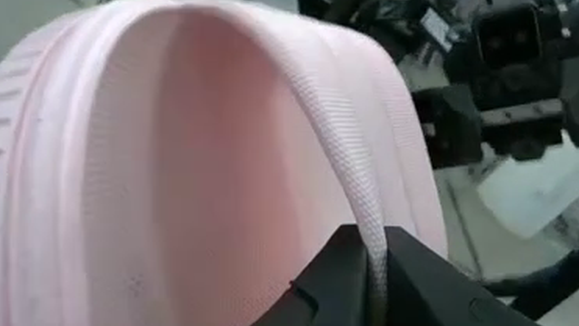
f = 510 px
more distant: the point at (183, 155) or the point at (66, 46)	the point at (183, 155)
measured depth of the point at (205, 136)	147 millimetres
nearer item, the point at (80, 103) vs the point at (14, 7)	the point at (80, 103)
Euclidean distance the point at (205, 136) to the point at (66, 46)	50 millimetres
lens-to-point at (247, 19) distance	104 millimetres
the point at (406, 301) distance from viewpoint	76 millimetres
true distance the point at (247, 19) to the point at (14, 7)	2605 millimetres
